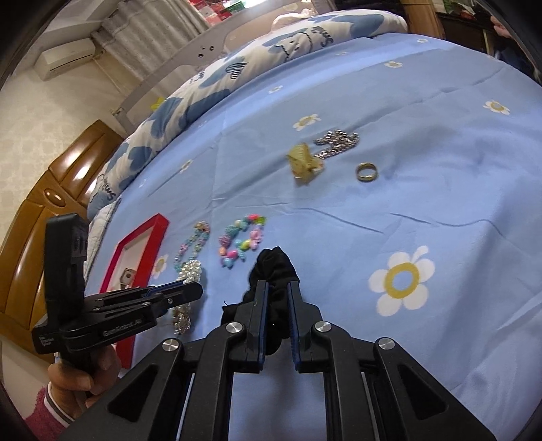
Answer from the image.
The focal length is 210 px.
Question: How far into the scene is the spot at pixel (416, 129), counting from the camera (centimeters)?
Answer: About 18.2 cm

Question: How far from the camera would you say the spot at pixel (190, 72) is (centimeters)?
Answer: About 110.1 cm

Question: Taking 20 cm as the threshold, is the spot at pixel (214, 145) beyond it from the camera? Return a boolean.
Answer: True

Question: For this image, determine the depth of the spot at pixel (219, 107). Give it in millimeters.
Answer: About 692 mm

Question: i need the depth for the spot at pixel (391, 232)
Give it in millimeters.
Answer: About 141 mm

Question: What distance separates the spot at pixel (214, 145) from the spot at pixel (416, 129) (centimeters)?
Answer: About 42.4 cm

